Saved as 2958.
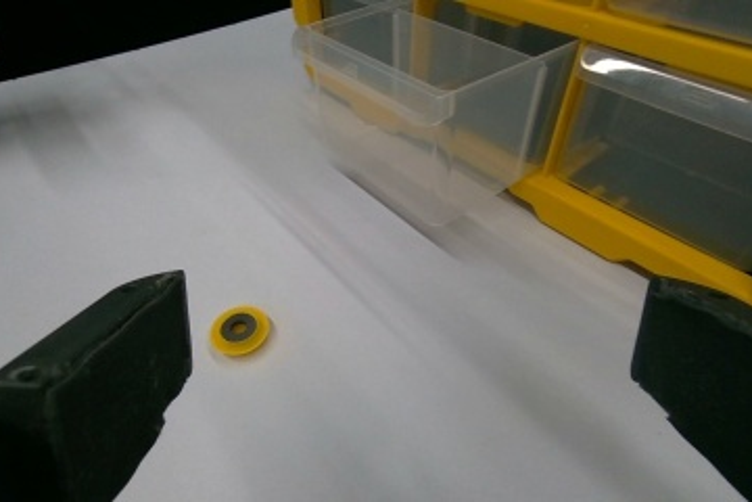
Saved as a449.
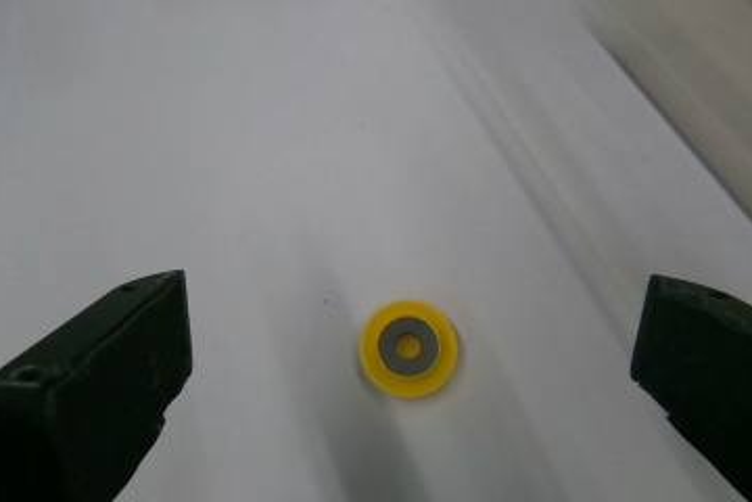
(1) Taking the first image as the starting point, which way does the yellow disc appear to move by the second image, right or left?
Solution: right
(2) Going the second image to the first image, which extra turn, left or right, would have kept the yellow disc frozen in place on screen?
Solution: left
